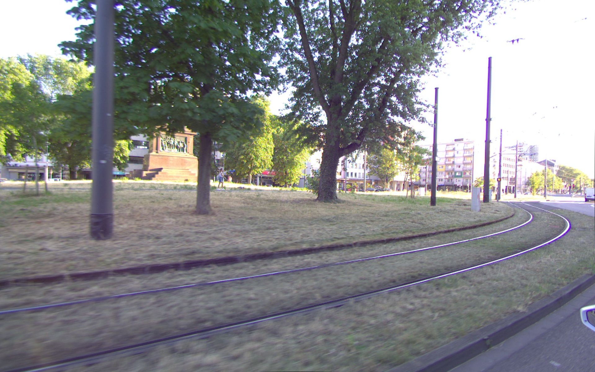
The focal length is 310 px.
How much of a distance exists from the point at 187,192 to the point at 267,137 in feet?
123

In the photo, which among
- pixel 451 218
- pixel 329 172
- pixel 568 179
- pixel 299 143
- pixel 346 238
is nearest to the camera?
pixel 346 238

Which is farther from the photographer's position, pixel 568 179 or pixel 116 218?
pixel 568 179

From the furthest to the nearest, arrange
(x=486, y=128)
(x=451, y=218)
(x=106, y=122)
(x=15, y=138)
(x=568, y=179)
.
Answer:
(x=568, y=179), (x=15, y=138), (x=486, y=128), (x=451, y=218), (x=106, y=122)

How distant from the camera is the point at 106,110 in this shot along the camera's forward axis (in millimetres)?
6155

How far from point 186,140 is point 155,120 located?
2625 centimetres

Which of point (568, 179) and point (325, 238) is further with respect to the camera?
point (568, 179)

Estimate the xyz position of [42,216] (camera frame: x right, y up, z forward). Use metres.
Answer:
(-6.66, -0.71, 7.89)

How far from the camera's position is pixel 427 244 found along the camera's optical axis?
297 inches

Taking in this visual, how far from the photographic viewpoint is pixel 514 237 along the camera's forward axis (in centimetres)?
892

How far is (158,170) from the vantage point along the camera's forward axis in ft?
99.1

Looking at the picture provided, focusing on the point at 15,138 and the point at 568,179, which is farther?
the point at 568,179

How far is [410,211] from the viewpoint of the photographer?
12.5m

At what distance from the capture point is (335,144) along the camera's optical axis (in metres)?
16.6

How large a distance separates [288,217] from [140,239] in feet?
14.1

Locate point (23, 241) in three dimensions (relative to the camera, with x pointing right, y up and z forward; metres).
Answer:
(-5.02, -0.92, 5.54)

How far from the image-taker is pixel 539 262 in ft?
19.3

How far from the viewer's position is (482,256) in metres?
6.41

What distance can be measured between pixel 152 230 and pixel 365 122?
1289 centimetres

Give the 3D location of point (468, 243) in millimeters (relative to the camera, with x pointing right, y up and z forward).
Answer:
(4260, -1347, 7706)

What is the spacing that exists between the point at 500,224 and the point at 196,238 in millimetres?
11468

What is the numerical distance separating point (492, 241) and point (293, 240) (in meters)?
5.36

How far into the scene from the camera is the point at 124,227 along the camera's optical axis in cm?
708
